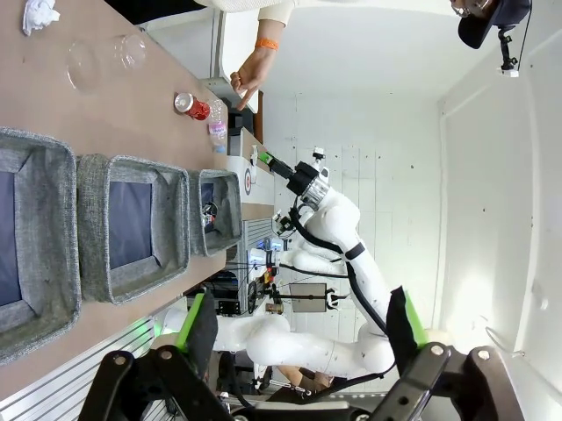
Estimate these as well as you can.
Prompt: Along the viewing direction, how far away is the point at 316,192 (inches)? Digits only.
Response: 34.6

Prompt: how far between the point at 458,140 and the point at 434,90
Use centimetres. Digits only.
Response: 66.6

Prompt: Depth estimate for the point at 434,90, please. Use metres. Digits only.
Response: 3.162

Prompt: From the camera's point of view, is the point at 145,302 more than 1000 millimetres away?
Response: no

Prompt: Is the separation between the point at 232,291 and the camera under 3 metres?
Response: yes

